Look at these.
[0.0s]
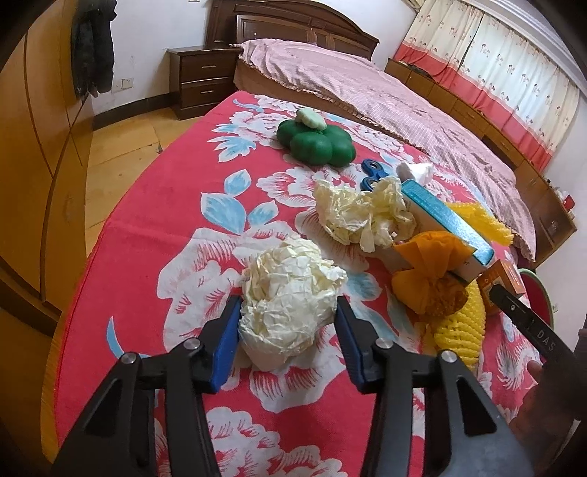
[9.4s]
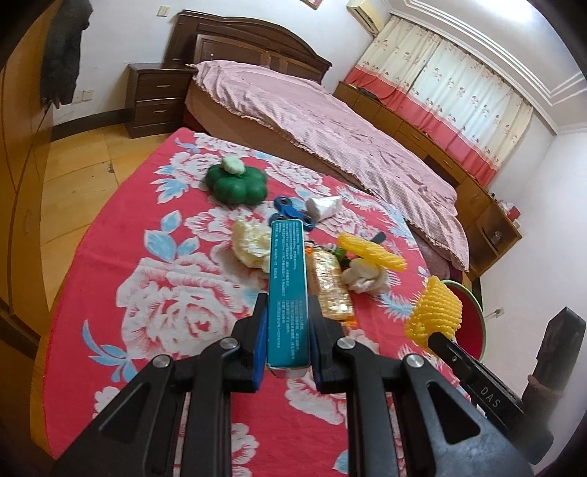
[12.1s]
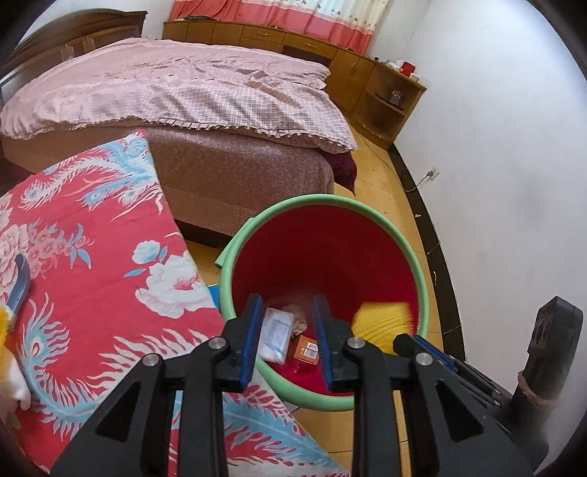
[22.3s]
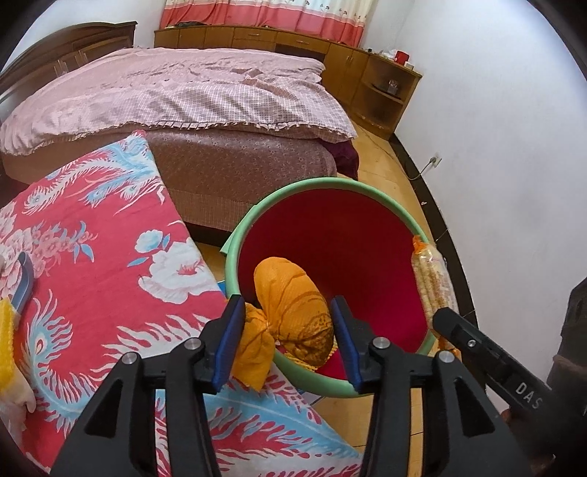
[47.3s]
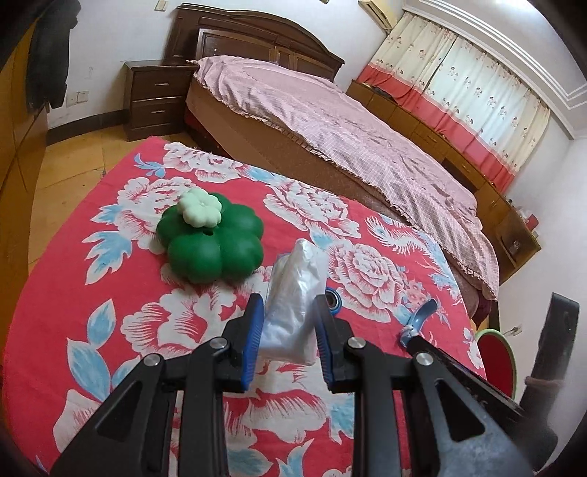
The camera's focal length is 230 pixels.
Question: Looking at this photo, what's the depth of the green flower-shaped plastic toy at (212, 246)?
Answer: ~162 mm

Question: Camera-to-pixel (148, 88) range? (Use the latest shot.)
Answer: ~900 mm

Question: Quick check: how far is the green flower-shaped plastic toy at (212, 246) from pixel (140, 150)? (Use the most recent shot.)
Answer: ~215 mm

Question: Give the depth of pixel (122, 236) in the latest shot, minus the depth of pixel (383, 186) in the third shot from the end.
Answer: -1344 mm

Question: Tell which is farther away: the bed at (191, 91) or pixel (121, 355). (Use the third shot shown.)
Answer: the bed at (191, 91)

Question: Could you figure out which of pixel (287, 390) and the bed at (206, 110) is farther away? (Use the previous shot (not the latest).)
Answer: the bed at (206, 110)

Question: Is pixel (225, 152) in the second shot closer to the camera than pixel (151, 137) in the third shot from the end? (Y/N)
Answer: Y

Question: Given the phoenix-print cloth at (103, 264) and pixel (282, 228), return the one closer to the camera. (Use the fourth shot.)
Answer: the phoenix-print cloth at (103, 264)

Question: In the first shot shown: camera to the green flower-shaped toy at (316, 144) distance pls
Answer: ~219 mm

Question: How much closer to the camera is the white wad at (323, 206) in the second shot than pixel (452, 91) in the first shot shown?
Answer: 1563 mm

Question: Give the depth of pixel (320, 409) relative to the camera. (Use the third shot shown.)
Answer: ~144 mm

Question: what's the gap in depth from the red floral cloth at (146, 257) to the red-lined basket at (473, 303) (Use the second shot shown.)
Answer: ~252 mm

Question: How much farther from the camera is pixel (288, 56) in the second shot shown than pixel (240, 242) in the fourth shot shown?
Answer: 1598 mm

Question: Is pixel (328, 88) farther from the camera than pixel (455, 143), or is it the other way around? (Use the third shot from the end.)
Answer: pixel (328, 88)

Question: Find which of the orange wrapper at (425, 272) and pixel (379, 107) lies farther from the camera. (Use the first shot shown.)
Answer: pixel (379, 107)

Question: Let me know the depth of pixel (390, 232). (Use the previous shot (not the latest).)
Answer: ~288 mm

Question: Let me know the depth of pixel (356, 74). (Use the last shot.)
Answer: ~2516 mm

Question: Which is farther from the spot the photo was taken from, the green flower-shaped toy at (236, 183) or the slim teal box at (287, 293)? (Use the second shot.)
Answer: the green flower-shaped toy

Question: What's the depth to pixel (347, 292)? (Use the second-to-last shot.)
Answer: ~400 mm

